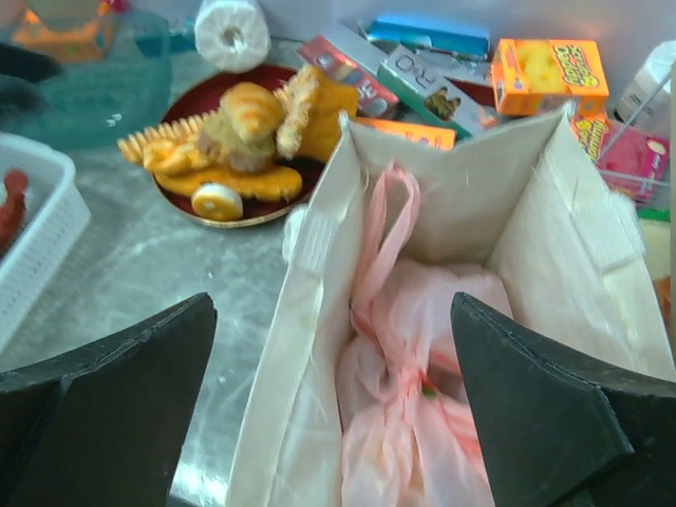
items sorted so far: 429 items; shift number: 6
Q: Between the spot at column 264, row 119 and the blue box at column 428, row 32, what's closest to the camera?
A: The spot at column 264, row 119
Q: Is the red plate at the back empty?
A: No, it has several bread-like and pastry-like items on it.
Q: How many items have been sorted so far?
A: So far, 429 items have been sorted.
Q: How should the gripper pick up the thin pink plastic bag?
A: Grasp it by its looped handle and lift slowly so the thin plastic doesn't tear.
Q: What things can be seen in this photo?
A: There is a pink plastic bag in an open cream-coloured container, a red plate of bread-like items, a white roll, several small boxes, a white basket and a clear teal container.
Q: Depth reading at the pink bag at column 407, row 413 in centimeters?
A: 28.2 cm
